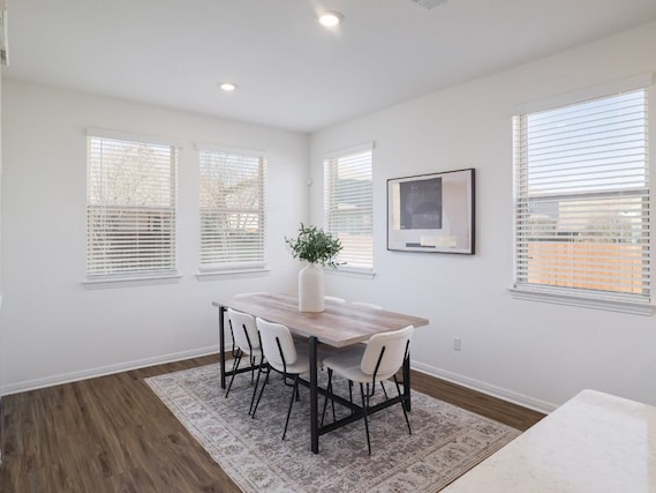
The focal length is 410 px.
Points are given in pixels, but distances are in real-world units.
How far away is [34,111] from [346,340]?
3520mm

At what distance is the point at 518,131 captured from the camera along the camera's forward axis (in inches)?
134

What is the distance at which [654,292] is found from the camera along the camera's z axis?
8.84ft

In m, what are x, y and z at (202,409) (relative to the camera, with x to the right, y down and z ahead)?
(-1.02, 1.32, 3.28)

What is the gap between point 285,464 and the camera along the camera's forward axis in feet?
8.23

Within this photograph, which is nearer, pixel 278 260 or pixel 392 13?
pixel 392 13

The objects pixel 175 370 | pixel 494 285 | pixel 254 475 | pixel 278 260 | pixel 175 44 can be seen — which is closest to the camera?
pixel 254 475

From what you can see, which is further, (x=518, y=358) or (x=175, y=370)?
(x=175, y=370)

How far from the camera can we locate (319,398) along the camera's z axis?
351 cm

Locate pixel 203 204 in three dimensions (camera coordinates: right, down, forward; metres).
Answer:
(-1.46, -0.49, 4.76)

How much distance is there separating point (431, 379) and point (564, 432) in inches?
124

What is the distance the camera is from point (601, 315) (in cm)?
293

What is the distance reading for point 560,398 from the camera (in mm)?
3140

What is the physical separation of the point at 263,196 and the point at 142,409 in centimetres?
287

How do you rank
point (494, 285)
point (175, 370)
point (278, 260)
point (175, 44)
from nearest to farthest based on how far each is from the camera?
point (175, 44) → point (494, 285) → point (175, 370) → point (278, 260)

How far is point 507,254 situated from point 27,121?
4.41 meters

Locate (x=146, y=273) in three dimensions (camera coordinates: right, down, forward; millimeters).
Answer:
(-1947, 285, 4349)

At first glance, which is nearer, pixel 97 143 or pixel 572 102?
pixel 572 102

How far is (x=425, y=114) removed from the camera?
4.09 metres

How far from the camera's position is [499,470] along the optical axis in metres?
0.82

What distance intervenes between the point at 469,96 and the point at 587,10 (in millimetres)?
1225

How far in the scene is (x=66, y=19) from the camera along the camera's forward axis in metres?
2.61

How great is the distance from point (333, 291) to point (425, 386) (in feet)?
6.23
